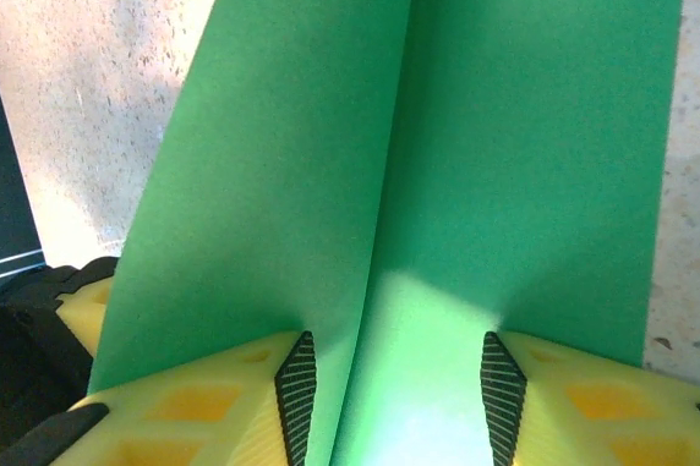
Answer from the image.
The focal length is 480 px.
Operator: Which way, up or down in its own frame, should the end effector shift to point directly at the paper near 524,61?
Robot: It's up in the gripper's frame.
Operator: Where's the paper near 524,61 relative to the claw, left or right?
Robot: Right!
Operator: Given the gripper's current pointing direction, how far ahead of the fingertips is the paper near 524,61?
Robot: Around 0.8 cm to go.
